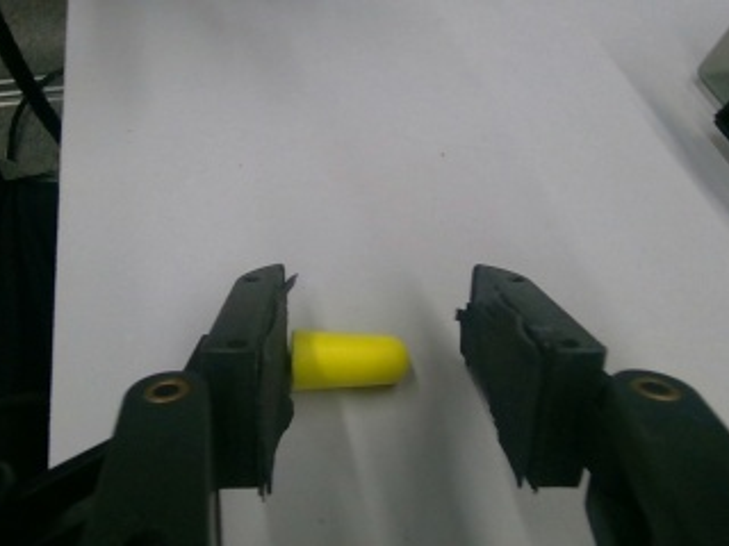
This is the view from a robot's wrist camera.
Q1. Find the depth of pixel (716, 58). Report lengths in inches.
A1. approx. 6.4 inches

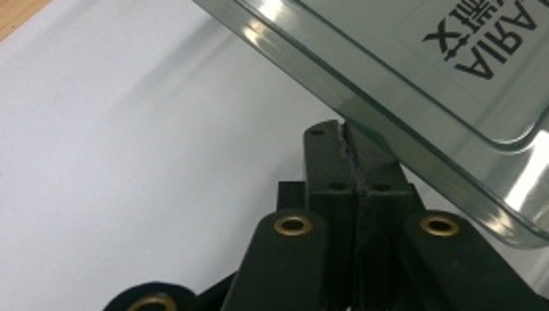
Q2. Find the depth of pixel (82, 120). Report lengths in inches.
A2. approx. 5.4 inches

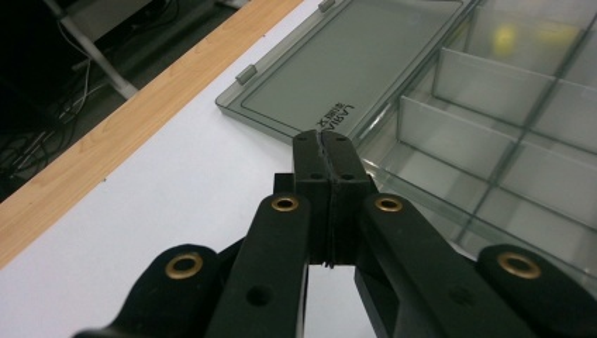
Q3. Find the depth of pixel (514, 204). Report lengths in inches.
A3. approx. 6.7 inches

